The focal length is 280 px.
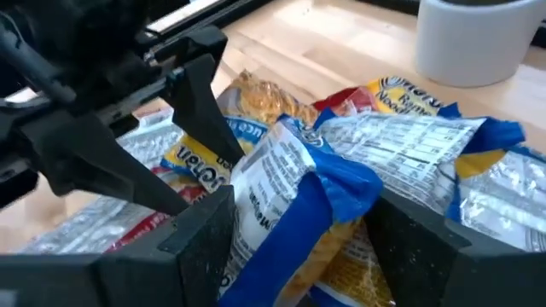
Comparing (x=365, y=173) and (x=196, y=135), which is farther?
(x=196, y=135)

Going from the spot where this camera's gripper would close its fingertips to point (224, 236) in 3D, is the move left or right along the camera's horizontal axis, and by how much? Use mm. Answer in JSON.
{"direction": "left", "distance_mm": 25}

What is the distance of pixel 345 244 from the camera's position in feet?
0.341

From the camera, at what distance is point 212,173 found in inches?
8.52

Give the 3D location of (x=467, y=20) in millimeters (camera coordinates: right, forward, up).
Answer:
(162, 228, 111)

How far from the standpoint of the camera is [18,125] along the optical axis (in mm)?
121

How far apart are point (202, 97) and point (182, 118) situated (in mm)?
30

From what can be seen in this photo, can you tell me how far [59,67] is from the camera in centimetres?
14.5

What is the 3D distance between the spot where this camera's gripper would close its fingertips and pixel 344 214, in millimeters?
24

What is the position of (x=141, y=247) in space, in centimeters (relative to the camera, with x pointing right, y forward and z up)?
(-3.0, 6.2, -2.1)

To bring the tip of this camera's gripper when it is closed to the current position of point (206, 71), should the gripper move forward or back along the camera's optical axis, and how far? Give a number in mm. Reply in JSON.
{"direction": "forward", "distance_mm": 83}

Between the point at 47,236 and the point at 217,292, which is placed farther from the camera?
the point at 47,236

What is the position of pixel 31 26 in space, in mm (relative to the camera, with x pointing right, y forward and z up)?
(-127, 144, 67)

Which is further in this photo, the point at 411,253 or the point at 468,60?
the point at 468,60

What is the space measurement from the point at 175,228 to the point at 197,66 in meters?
0.144

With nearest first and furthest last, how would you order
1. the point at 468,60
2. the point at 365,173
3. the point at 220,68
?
the point at 365,173 < the point at 468,60 < the point at 220,68

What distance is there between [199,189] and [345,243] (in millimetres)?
143

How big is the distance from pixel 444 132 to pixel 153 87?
17.2 centimetres

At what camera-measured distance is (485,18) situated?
22.2 centimetres

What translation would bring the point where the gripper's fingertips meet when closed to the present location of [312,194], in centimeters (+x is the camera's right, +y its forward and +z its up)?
(0.2, -1.8, 0.5)

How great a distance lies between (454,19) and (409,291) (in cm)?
25.0

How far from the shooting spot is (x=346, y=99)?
246mm

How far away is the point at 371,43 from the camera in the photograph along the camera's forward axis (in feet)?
1.171

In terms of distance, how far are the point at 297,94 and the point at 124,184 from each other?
23.0cm

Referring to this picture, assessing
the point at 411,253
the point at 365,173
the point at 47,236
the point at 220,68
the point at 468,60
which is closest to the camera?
the point at 411,253

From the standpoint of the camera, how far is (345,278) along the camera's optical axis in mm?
102

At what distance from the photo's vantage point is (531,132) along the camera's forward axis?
22.1 centimetres
